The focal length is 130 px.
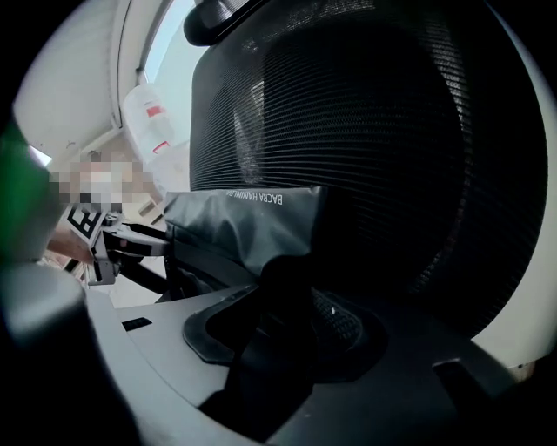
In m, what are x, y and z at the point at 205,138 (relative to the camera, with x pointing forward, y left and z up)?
(0.194, 0.139, 0.150)

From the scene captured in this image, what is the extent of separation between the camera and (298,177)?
0.353 ft

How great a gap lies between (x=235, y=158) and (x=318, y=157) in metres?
0.107

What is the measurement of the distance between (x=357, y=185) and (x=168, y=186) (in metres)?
0.886

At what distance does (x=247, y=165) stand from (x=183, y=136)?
2.894 feet

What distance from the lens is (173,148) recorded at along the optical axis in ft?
1.818

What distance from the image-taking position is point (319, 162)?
0.300ft

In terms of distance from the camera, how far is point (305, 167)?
0.100 meters

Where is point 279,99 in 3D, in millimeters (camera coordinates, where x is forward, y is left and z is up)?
(96, 2, 113)

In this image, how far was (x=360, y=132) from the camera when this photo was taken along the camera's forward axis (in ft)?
0.226

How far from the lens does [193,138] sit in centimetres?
22.4

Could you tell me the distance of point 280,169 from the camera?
12.5 cm

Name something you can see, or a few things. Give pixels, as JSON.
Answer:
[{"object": "bag", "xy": [253, 229]}]

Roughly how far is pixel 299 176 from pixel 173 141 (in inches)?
37.28

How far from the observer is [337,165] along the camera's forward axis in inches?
3.48
